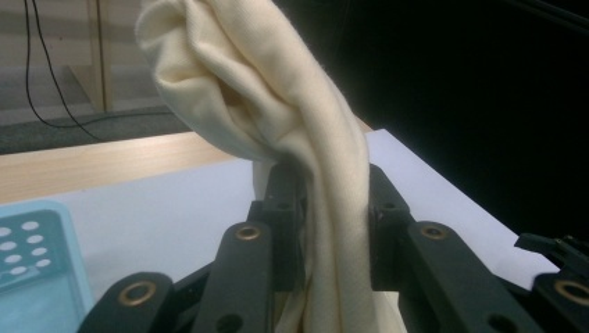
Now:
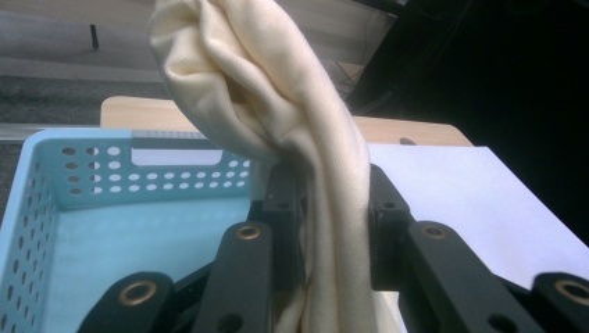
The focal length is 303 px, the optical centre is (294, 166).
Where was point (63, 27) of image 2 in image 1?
out of view
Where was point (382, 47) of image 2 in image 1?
hidden
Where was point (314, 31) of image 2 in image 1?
hidden
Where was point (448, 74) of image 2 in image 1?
[349, 58]
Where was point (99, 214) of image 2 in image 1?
out of view
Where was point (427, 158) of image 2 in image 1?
hidden
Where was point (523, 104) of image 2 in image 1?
[419, 76]
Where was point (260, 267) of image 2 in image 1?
on the gripper
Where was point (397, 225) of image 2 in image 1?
on the gripper
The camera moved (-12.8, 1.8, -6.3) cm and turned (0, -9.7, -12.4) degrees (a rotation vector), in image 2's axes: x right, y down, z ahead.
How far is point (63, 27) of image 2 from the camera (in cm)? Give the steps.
Same point in image 1: out of view, so can't triangulate
Estimated depth ~ 141.0 cm
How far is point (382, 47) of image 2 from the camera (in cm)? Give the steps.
Same point in image 1: hidden, so can't triangulate
Estimated depth ~ 156.9 cm
